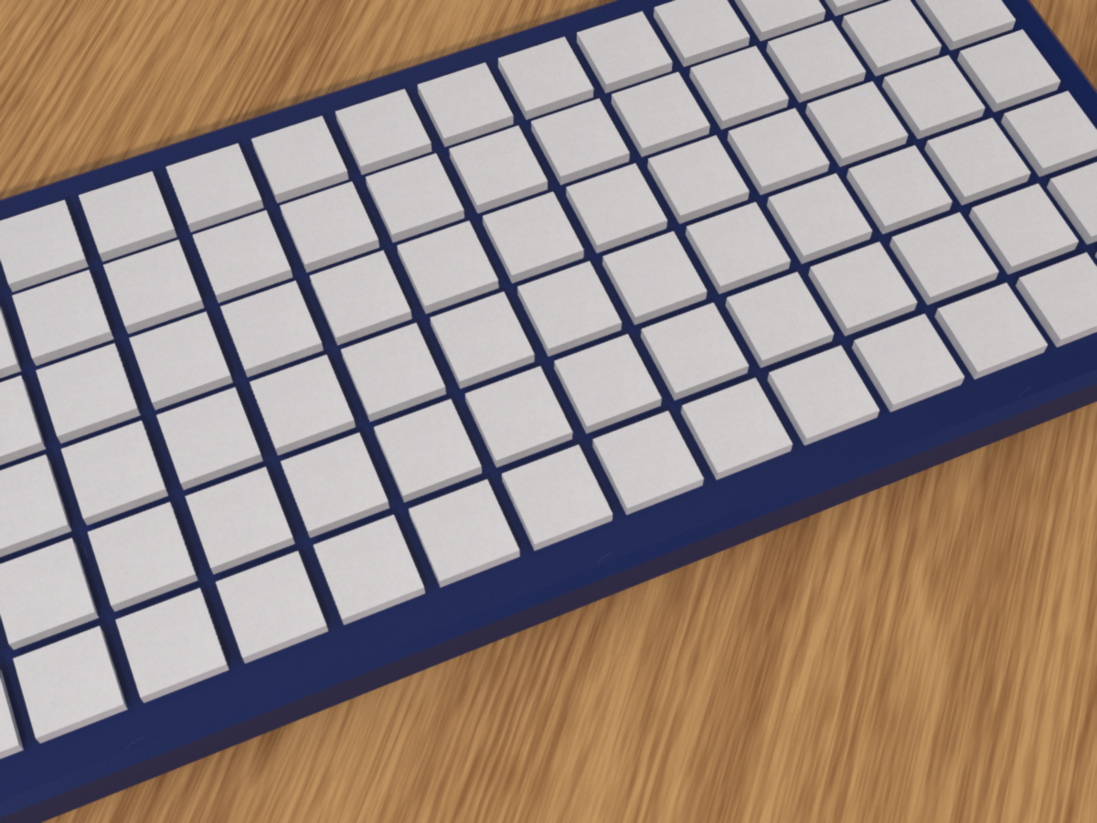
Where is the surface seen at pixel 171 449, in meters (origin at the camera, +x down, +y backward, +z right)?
(0.007, -0.316, -0.072)

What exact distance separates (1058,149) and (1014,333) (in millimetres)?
49

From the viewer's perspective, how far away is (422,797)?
301mm

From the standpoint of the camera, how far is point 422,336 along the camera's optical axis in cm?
33.2

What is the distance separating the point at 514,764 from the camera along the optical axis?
304 mm

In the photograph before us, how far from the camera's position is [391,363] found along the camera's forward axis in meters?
0.33

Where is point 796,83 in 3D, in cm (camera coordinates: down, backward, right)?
(-7.2, -35.9, 5.4)

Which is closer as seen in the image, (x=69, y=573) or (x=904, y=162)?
(x=69, y=573)

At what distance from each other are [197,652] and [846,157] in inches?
6.64

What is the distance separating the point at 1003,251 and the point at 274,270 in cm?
15.0

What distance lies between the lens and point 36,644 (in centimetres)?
30.0

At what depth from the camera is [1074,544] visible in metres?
0.33

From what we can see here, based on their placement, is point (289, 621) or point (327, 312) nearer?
point (289, 621)

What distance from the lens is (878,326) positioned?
0.33 m

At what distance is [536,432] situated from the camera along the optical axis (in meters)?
0.32

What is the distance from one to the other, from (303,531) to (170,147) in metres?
0.10

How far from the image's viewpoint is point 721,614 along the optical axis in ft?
1.04

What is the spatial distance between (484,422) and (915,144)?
0.12m

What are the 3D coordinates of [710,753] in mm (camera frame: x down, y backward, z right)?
(63, -305, 30)

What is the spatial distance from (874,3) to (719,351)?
0.336ft

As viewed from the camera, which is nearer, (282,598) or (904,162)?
(282,598)
